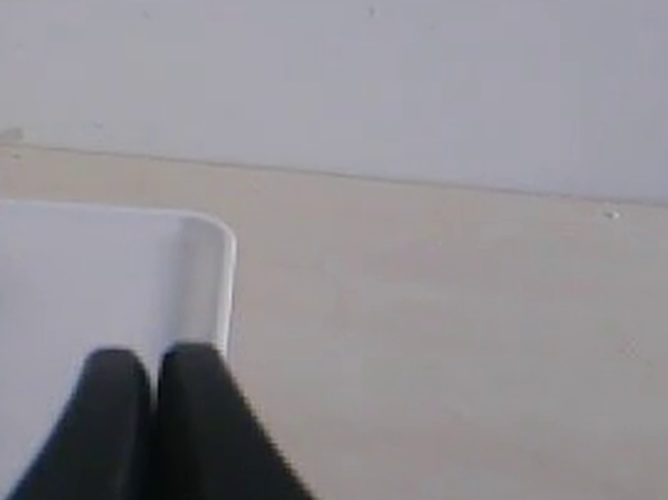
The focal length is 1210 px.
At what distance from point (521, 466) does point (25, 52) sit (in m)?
0.363

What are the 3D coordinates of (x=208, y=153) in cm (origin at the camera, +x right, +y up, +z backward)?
(-7.3, 5.5, -70.6)

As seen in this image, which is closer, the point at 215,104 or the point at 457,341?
the point at 457,341

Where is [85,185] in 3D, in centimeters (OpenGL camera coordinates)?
(-13.8, 3.5, -67.0)

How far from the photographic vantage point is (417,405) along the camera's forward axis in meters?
0.522

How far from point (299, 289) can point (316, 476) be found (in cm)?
13.5

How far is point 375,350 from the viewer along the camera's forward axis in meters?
0.554

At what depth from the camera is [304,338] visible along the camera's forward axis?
0.556 metres

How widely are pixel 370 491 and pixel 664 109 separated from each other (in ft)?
1.007

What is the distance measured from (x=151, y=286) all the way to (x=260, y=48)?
0.163 m

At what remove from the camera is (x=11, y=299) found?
558 millimetres

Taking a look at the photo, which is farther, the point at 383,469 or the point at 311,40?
the point at 311,40

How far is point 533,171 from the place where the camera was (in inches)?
27.57

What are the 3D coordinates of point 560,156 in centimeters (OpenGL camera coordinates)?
(12.4, 5.3, -69.4)

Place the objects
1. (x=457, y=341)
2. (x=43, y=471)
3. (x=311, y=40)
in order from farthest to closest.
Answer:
(x=311, y=40) > (x=457, y=341) > (x=43, y=471)

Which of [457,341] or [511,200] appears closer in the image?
[457,341]

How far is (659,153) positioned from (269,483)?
627mm

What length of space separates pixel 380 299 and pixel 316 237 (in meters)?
0.062

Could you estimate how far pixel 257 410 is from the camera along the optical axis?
50.8 cm

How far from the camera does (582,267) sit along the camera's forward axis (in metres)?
0.636

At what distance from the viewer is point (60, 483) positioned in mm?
89

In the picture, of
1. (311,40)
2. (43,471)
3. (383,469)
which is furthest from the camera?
(311,40)

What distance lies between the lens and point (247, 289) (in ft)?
1.932
